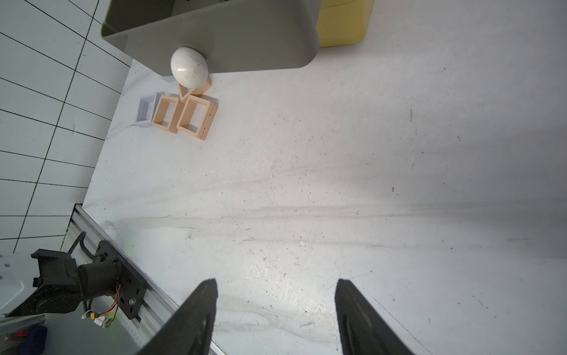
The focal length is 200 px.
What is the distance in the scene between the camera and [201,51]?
0.161m

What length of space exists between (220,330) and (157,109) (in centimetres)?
43.0

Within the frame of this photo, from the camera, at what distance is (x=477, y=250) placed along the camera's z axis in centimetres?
19.4

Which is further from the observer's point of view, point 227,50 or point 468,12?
point 468,12

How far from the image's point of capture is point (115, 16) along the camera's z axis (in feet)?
0.632

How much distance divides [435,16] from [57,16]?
0.753 m

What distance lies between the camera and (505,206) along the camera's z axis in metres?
0.190

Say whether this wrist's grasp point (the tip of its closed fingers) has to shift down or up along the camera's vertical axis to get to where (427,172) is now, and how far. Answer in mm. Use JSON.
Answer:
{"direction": "up", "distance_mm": 56}

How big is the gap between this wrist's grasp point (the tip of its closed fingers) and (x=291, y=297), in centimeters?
19.8

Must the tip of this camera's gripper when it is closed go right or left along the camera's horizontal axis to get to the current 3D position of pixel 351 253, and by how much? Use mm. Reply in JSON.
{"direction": "right", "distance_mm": 91}

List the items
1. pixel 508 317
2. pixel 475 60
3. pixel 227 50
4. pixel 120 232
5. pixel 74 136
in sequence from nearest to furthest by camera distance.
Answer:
pixel 227 50 < pixel 508 317 < pixel 475 60 < pixel 120 232 < pixel 74 136

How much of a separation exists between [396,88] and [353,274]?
0.727 ft

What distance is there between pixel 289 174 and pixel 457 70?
0.746 feet

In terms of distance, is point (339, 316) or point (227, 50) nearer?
point (339, 316)

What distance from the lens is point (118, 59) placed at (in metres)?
0.569

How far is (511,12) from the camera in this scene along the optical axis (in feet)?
0.695

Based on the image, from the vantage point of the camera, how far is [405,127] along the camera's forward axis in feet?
0.781

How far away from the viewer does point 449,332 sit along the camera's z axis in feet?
0.633

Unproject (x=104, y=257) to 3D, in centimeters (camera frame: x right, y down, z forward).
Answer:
(-38.9, 16.9, 45.0)

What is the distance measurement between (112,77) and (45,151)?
24.4 centimetres

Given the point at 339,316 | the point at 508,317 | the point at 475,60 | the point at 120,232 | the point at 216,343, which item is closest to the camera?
the point at 339,316

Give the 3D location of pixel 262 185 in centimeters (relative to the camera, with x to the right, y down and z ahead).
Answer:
(-2.1, 1.1, 31.3)

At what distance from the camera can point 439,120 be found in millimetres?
224

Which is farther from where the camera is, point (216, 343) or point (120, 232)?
point (120, 232)

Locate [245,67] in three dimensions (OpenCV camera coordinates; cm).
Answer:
(-2.6, -8.6, 16.6)

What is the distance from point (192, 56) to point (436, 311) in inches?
12.44

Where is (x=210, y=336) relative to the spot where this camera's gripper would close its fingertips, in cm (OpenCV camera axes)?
(-3.1, 1.7, -0.5)
